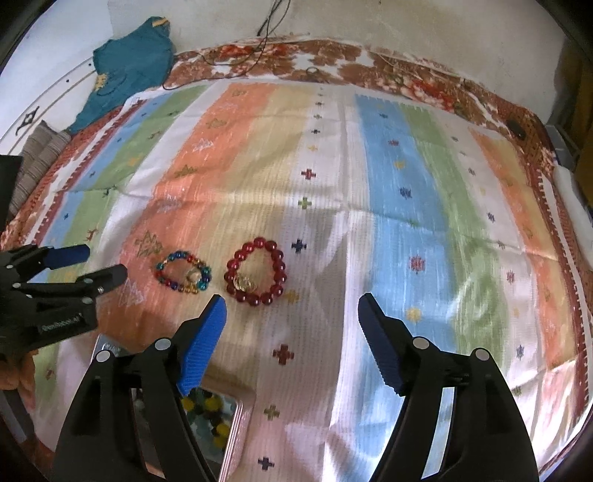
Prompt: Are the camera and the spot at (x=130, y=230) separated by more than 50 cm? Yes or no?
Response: no

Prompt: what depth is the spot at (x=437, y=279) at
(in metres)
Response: 0.230 m

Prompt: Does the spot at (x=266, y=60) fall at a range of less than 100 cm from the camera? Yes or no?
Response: yes

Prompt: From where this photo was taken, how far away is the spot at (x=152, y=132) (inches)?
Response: 14.8 in

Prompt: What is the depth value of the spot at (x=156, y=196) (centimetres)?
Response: 28.8 cm

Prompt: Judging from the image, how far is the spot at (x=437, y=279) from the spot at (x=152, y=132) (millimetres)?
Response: 572 mm

